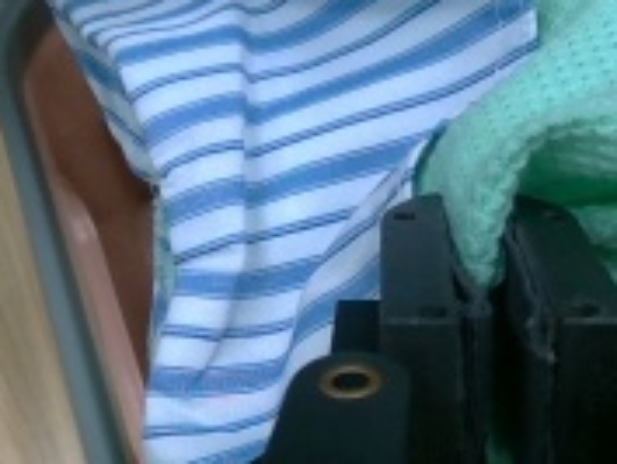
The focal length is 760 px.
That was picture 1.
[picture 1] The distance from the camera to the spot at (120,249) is 9.6 in.
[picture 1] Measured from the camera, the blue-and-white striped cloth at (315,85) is 5.2 in away.
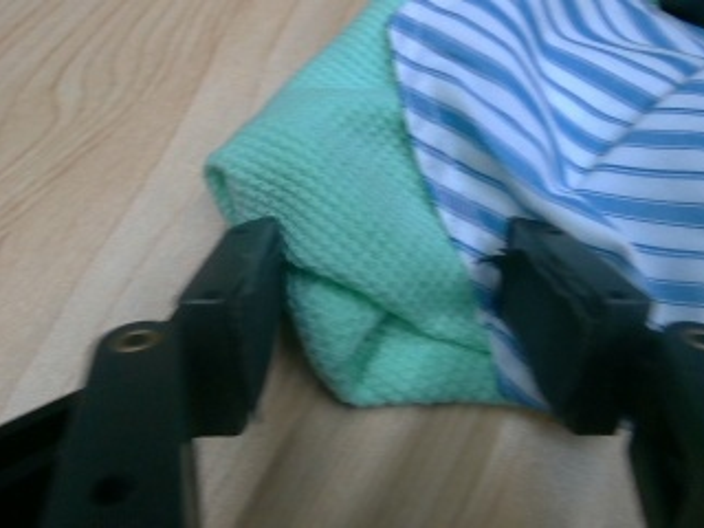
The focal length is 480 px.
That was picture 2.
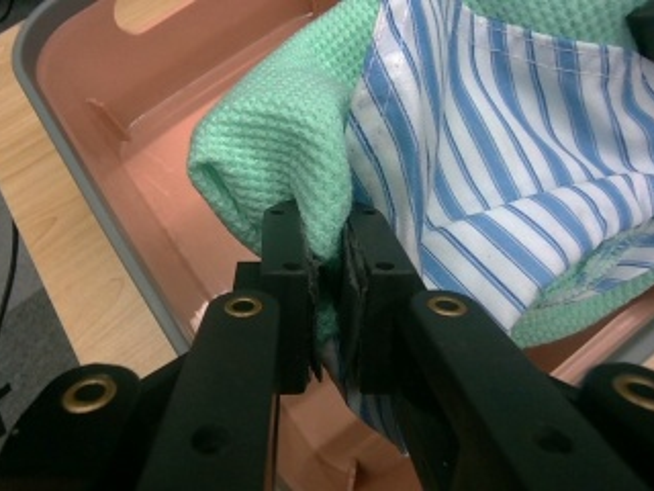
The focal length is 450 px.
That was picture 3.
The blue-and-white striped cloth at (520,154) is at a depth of 4.4 in.
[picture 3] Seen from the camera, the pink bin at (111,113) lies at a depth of 10.1 in.
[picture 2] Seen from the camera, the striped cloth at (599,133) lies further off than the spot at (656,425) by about 1.9 in.
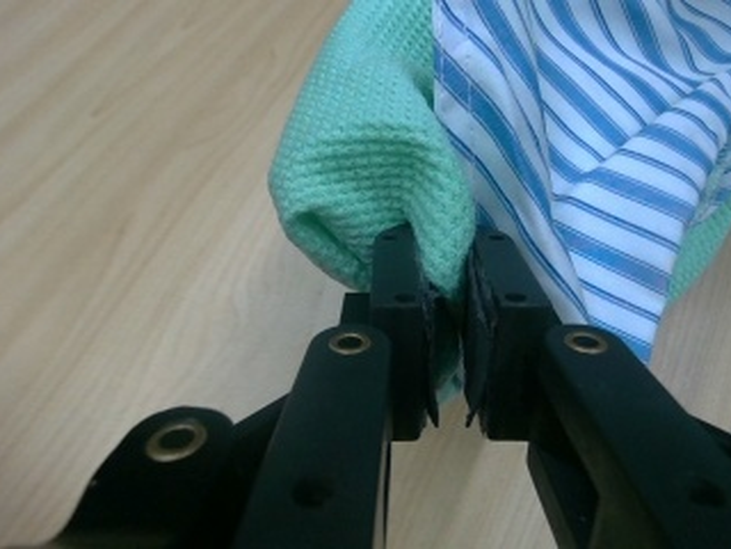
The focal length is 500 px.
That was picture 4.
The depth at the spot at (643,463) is 1.9 in.
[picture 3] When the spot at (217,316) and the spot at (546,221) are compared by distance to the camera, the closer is the spot at (217,316).
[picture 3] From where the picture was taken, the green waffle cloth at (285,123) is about 3.9 in away.
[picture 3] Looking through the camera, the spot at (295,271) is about 3.2 in away.
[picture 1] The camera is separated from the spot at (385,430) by 2.4 in.
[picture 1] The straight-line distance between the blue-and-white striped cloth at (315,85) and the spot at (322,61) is 0.2 in.
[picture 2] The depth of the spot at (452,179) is 3.9 in.
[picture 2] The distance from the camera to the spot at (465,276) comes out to 3.6 in.
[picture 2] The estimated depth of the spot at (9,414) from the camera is 3.8 in.
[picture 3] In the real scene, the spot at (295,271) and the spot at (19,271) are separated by 45.8 in, point to point.
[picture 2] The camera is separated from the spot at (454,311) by 3.6 in.
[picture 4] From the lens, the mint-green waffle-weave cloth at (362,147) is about 3.5 in away.
